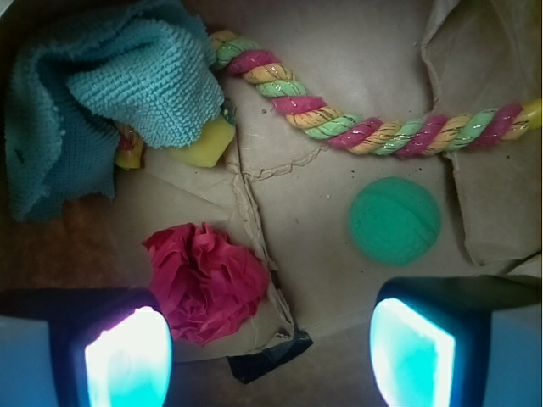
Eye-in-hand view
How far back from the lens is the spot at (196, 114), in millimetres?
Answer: About 113 millimetres
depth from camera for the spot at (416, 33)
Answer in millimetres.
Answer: About 131 millimetres
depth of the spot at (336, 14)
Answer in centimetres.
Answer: About 13.7 centimetres
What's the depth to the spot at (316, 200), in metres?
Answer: About 0.151 metres
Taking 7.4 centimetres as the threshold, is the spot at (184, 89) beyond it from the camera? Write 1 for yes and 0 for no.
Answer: 1
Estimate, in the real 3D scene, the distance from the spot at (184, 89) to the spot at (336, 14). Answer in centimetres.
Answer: About 9.2 centimetres
